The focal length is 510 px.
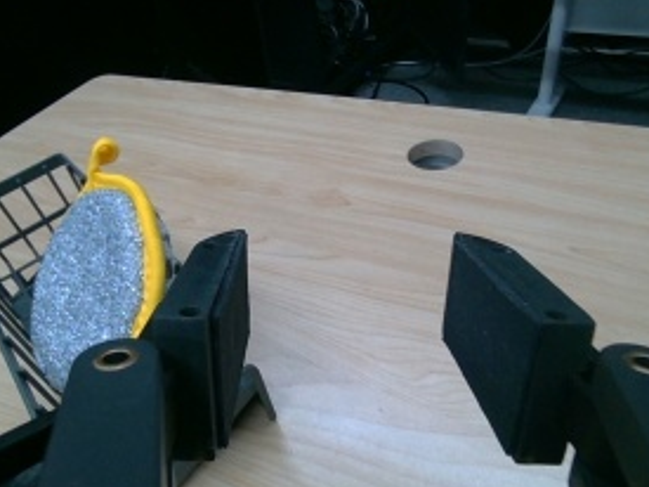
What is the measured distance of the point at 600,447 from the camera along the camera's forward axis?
0.069 m

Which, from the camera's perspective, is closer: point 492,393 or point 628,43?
point 492,393

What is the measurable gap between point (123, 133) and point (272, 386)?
411 millimetres

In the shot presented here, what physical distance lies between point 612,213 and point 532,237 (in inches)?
2.50

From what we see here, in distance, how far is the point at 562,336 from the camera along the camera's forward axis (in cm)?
7.4

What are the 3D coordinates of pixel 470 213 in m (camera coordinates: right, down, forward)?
(0.114, -0.023, 0.407)

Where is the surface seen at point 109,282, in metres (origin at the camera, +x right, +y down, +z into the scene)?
(-0.102, 0.019, 0.240)

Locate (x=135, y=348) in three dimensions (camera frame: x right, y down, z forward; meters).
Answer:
(-0.026, 0.015, 0.070)

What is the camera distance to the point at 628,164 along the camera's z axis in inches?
16.68

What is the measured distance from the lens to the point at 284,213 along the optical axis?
44.1cm

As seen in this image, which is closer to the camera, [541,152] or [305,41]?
[541,152]

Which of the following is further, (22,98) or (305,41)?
(305,41)

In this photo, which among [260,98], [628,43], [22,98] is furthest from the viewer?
[628,43]

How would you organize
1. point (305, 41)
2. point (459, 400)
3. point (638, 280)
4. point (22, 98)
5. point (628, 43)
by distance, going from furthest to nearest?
1. point (628, 43)
2. point (305, 41)
3. point (22, 98)
4. point (638, 280)
5. point (459, 400)

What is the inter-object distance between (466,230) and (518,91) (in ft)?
5.169

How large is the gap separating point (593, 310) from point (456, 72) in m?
1.409

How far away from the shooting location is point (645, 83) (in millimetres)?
1739

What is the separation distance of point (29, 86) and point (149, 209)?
1.026m

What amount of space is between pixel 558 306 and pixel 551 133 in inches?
17.35

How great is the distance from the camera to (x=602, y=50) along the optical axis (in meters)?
1.904

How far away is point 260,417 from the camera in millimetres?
299

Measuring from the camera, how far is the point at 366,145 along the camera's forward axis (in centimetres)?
50.1

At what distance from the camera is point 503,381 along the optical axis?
0.275 feet
